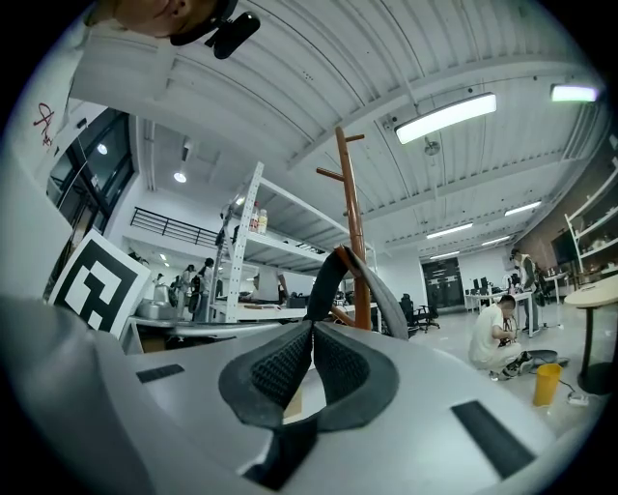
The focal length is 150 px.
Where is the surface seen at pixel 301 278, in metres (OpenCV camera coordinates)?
(-0.287, 0.948, 4.511)

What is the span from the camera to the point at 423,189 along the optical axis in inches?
85.52

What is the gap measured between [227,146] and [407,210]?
11.567 ft

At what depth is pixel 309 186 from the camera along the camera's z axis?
237.6cm

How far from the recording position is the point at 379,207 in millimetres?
2832

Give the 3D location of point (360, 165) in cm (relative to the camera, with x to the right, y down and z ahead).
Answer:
(73.1, -122.0, 191.5)

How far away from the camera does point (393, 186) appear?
221.9 cm

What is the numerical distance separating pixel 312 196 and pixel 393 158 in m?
1.508

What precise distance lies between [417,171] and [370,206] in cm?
114.3

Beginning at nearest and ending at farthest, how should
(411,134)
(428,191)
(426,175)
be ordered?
(411,134) < (426,175) < (428,191)

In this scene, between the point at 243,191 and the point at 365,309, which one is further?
the point at 243,191

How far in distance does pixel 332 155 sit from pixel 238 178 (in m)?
1.800

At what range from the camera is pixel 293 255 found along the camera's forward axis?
3.637 feet

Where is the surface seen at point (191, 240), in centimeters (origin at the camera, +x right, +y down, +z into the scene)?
(-456.3, -32.7, 467.1)

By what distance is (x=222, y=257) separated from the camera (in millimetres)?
1135

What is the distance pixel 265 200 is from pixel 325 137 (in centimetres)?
105.9

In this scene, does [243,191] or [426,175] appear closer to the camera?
[243,191]

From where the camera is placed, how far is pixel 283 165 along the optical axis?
1.966 metres

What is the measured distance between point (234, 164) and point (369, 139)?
2.132 meters

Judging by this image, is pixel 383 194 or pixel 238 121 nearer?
pixel 238 121

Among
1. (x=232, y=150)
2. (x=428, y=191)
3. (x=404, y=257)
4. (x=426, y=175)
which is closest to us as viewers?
(x=232, y=150)

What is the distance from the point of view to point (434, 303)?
13.216 feet

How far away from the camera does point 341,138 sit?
17.47 inches
